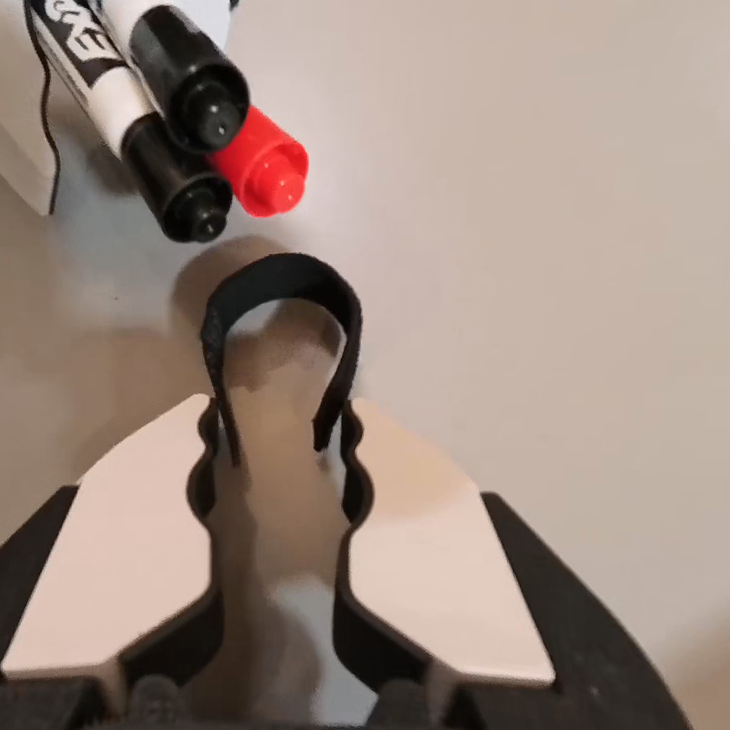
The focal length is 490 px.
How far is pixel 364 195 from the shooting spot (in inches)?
7.66

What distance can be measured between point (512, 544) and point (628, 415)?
0.104m

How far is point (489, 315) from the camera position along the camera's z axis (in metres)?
0.181

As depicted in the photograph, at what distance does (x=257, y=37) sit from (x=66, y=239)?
0.386 ft

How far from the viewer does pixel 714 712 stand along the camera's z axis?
0.462 feet

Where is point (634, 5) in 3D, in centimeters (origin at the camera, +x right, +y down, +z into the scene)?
(10.2, -13.9, 23.9)

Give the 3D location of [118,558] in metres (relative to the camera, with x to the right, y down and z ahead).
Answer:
(-0.040, 0.031, 0.069)

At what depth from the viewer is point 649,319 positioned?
0.610 feet

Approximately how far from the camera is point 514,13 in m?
0.234

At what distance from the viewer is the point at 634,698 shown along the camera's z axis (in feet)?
0.206

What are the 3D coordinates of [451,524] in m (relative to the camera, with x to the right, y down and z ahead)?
(0.015, 0.030, 0.088)

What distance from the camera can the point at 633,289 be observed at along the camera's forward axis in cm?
19.0

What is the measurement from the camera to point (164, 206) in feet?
0.339

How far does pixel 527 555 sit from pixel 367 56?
208 mm

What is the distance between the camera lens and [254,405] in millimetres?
159
